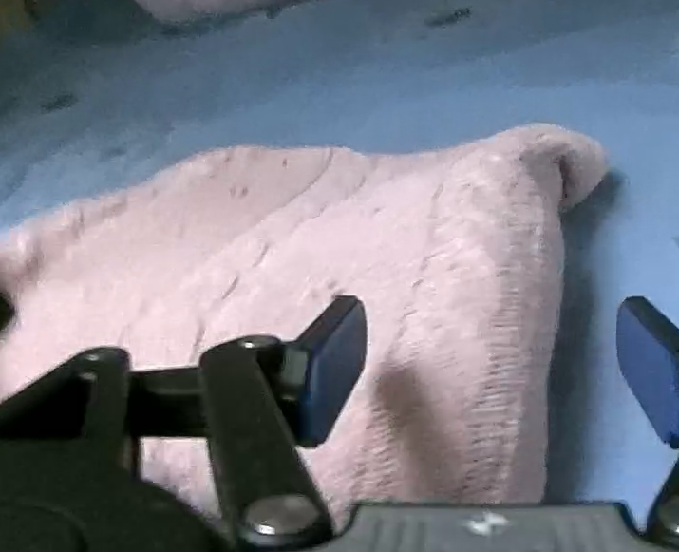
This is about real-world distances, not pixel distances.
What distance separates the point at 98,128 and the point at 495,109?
0.511 metres

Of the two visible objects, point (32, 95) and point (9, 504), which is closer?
point (9, 504)

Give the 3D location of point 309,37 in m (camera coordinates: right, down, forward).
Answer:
(-0.041, -0.277, 0.799)

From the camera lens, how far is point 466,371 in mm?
171

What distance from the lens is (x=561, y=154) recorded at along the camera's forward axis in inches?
11.06

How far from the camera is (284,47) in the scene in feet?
2.593

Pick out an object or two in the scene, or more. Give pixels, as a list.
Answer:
- garment [310,248]

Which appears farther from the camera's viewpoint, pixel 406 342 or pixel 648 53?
pixel 648 53

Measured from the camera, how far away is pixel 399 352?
0.178 m

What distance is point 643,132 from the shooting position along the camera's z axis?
33.7cm

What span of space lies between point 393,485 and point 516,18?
546mm

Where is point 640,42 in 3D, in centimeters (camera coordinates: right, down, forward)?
(20.6, -15.9, 43.4)

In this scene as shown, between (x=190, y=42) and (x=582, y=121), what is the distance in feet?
2.540

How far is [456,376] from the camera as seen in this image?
170mm

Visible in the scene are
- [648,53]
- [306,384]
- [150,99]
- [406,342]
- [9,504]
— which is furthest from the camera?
[150,99]

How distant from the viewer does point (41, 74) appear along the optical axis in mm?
1270

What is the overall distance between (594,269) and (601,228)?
0.093 ft

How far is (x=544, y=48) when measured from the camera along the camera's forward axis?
19.01 inches
